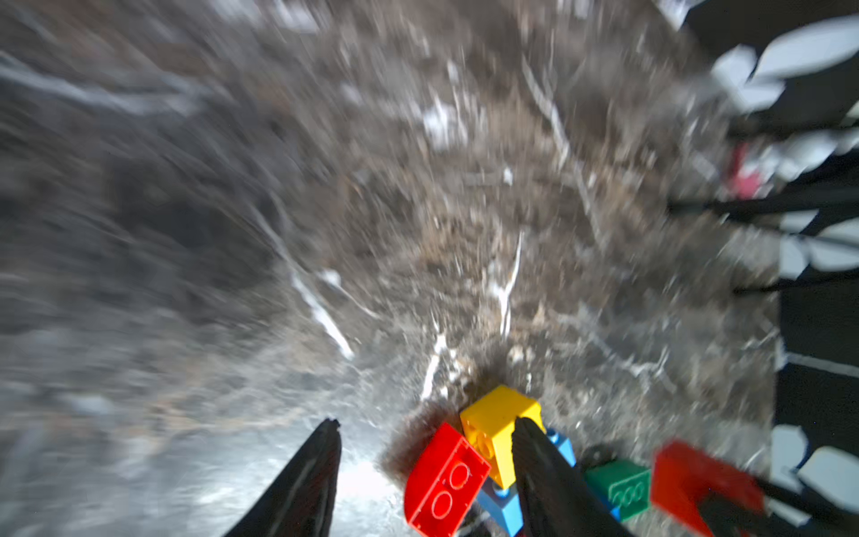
If the small square green plastic brick seen at (622, 479) and the small red plastic brick seen at (451, 470) swapped places, on which side of the small red plastic brick seen at (451, 470) would the small square green plastic brick seen at (622, 479) then be in the image, right or left?
Answer:
left
For a vector drawn from the small square green plastic brick seen at (622, 479) to the small red plastic brick seen at (451, 470) in image coordinates, does its horizontal component point right or left?
Answer:
left
Gripper's leading side when heading for the yellow brick seen at (487, 418), camera view: right or left?
Answer:
right
Sweeping left in the camera image, does the gripper travel away from or toward the yellow brick seen at (487, 418)?
Answer:
away from
